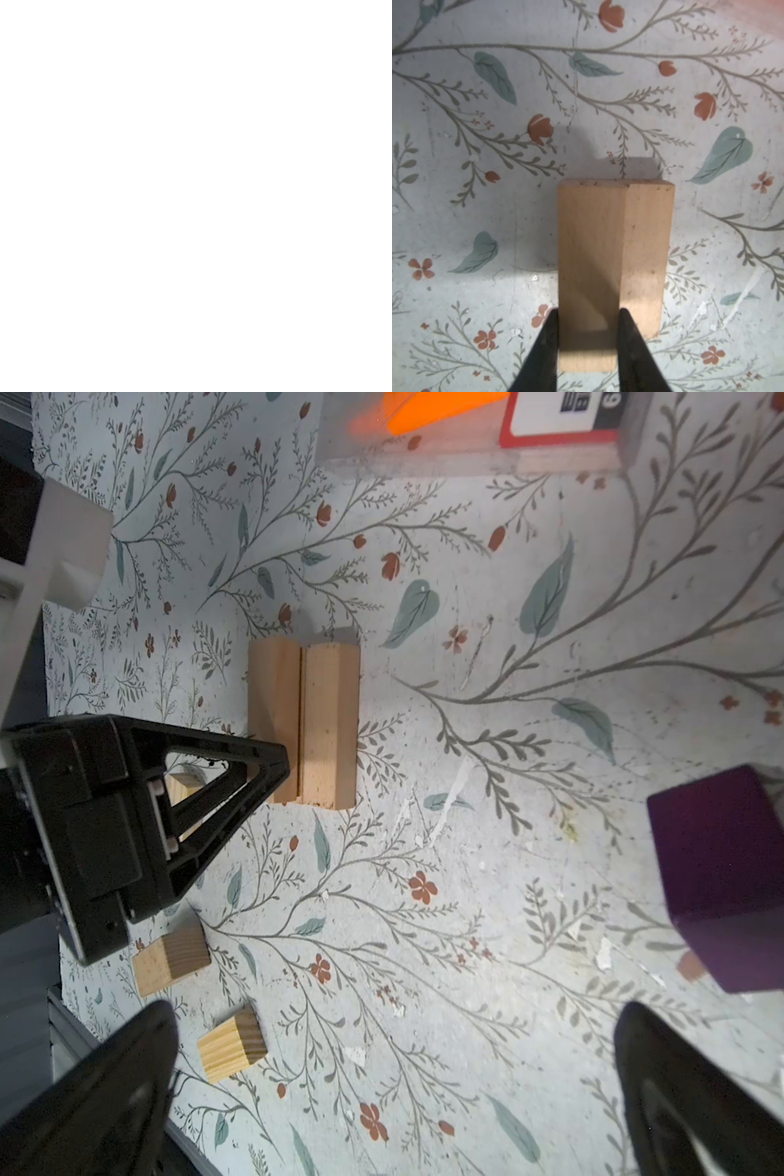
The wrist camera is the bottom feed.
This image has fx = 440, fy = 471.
Query: Shift needed to aim at the purple block near [738, 881], excluding any forward motion?
Result: 3.3 inches right and 0.7 inches up
Query: 2 inches forward along the gripper axis — would that still leave it short of the purple block near [738, 881]?
Result: no
